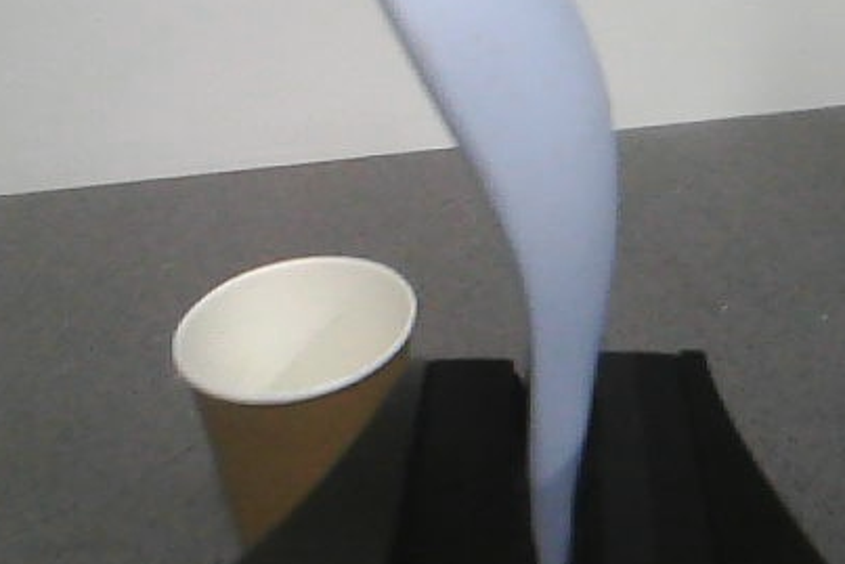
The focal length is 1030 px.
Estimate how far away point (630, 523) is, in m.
0.08
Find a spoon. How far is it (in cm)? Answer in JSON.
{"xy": [485, 19], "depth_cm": 9.0}
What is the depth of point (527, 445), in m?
0.10
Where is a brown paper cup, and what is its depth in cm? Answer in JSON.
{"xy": [290, 355], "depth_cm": 42.0}
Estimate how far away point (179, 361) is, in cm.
37.3
